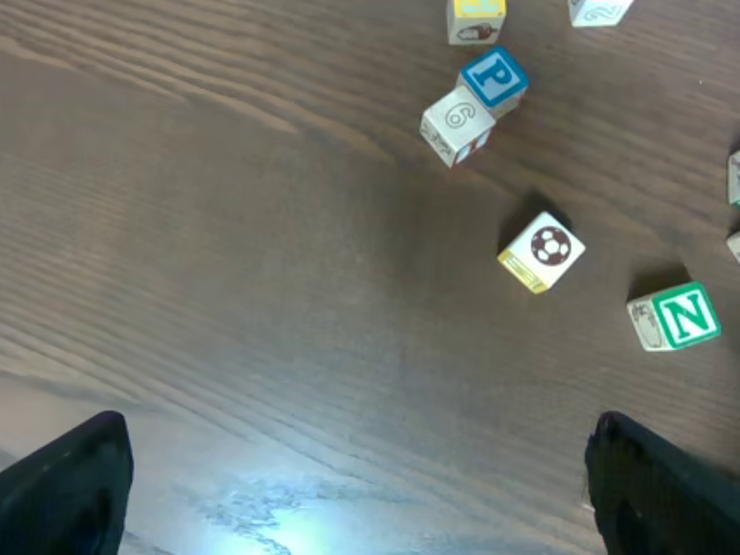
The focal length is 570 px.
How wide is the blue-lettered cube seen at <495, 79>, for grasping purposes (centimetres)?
About 3.4 centimetres
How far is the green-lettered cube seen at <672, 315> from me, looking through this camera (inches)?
About 11.5 inches
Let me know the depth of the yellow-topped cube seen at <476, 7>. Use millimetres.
About 334 millimetres
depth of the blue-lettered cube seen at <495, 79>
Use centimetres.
About 32.3 centimetres
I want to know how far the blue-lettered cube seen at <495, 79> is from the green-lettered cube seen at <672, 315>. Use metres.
About 0.160 metres
